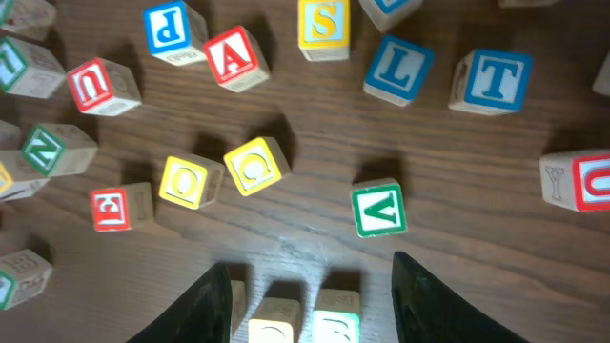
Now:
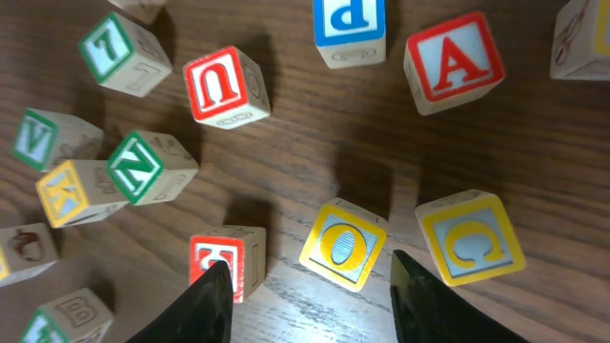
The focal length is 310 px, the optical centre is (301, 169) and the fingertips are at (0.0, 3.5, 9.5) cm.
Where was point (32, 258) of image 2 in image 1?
out of view
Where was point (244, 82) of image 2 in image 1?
[109, 82]
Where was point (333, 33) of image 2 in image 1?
[159, 45]
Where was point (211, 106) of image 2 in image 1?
[89, 100]
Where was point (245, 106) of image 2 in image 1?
[113, 98]
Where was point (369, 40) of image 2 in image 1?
[182, 47]
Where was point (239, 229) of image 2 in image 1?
[130, 184]
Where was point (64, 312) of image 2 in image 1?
[10, 264]
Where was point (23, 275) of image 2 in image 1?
out of view
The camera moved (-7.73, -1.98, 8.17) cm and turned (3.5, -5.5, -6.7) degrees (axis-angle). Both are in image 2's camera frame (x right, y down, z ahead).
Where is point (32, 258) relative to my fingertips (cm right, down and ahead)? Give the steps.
Same point in image 1: out of view, so can't triangulate
Estimated depth ≈ 20.0 cm
Right of the camera ≈ -17.6 cm
Down from the camera ≈ 5.8 cm
Offset = (right, down, depth) - fingertips = (-17.6, 5.8, 20.0) - (0.0, 3.5, 9.5) = (-17.6, 2.3, 10.5) cm
Between the fingers? no
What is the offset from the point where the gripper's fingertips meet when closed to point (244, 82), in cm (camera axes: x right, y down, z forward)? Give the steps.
Same point in image 1: (109, 82)
Lens distortion: small
Corrected for the turn = (109, 82) rotated by (-3.5, 5.5, 6.7) degrees = (160, 87)
Parallax in x = 160 - 244 = -84 px
Pixels from centre = 160 - 301 = -141 px
Depth = (focal length · move right - pixels from centre · move ahead) / parallax = (310 · (-7.73) - (-141) · 8.17) / (-84) = (-2396.3 - (-1151.97)) / (-84) = -1244.33 / (-84) = 14.8 cm
Right of the camera = (x - centre x) · depth / focal length = (244 - 301) · 14.8 / 310 = -2.7 cm
Down from the camera = (y - centre y) · depth / focal length = (82 - 169) · 14.8 / 310 = -4.2 cm
Offset = (right, down, depth) - fingertips = (-2.7, -4.2, 14.8) - (0.0, 3.5, 9.5) = (-2.7, -7.7, 5.3) cm
Between the fingers? no
